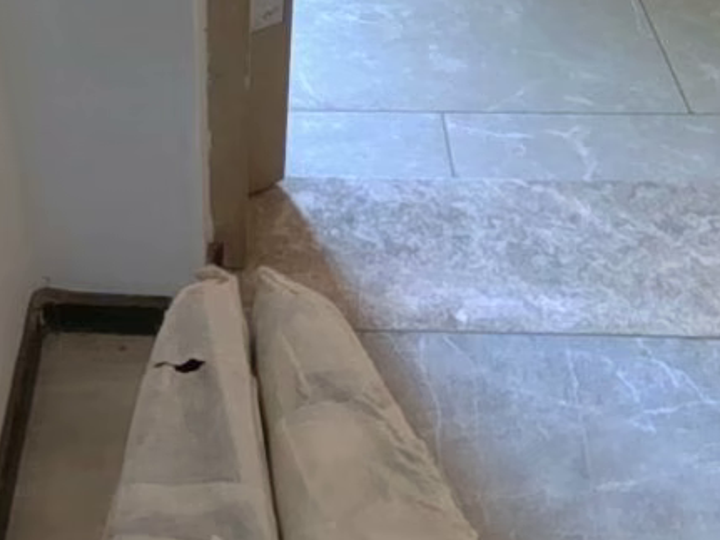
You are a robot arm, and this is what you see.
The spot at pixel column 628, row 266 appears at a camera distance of 1205 millimeters.
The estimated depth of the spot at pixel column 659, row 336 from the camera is 1131 millimeters.
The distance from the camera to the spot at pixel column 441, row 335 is 1104 millimeters.
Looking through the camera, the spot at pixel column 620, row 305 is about 1160 millimeters away.
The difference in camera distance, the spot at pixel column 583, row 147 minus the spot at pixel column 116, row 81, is 477 millimeters.
